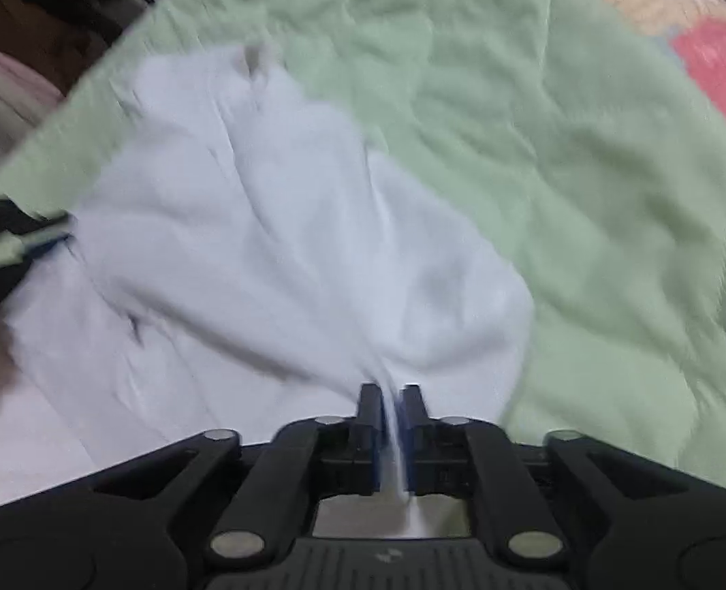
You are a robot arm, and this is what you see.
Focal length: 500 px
**Which is further into the scene, the spot at pixel (131, 24) or the spot at pixel (612, 92)? Answer in JSON.**
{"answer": "spot at pixel (131, 24)"}

**Okay, the spot at pixel (500, 152) versus the spot at pixel (438, 353): which one's closer to the camera? Answer in JSON.**
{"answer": "spot at pixel (438, 353)"}

**How far do you reckon the spot at pixel (725, 301) is from the spot at pixel (500, 152) in m? Answer in JSON.**
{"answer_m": 0.117}

